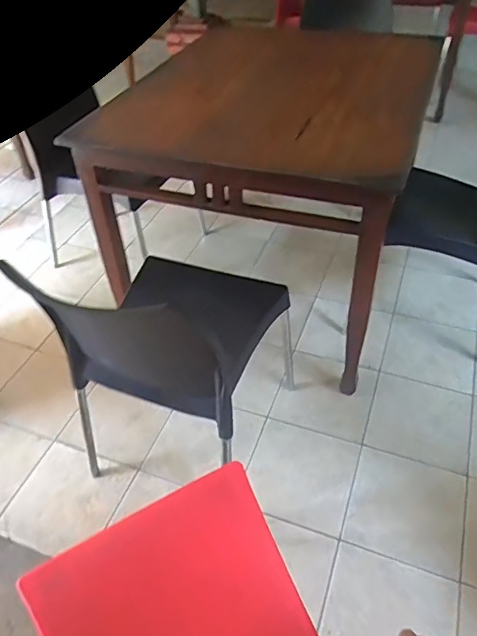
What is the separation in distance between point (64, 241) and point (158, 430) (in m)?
1.128

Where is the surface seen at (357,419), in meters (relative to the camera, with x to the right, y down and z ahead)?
(0.368, 0.313, 1.553)

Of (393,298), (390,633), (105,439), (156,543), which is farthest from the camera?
(393,298)

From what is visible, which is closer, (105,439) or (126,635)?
(126,635)

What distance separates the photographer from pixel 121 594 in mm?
802

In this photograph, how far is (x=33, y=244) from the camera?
2197 millimetres

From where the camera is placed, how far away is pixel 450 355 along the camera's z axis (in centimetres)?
168.0

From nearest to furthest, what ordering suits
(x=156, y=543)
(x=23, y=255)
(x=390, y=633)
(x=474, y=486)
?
1. (x=156, y=543)
2. (x=390, y=633)
3. (x=474, y=486)
4. (x=23, y=255)

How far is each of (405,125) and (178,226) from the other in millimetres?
1320

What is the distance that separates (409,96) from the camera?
1230mm

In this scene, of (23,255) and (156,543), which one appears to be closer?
(156,543)

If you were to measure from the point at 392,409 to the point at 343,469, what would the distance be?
0.860ft

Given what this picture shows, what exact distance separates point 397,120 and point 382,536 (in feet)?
3.381

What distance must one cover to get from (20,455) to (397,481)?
1.083 metres

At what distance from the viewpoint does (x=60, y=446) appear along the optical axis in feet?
4.943

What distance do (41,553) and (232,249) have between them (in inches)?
53.55

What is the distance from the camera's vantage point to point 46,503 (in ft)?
4.539

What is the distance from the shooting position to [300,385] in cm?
161.1

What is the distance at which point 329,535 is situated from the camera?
1297 mm

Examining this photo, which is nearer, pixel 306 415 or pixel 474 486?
pixel 474 486

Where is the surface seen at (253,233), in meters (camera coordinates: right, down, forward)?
(0.061, -0.354, 2.105)

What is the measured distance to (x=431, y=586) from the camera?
121.4 centimetres

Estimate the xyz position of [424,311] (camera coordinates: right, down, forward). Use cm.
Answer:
(70.4, -2.5, 191.0)
